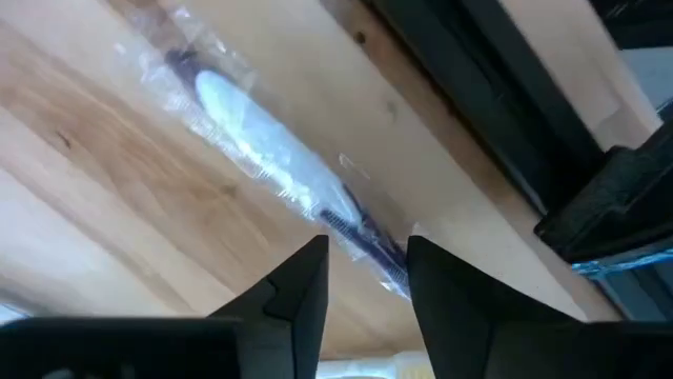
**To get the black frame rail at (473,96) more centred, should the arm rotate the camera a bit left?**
no

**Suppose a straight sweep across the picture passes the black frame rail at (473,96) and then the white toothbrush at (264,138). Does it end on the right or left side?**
left

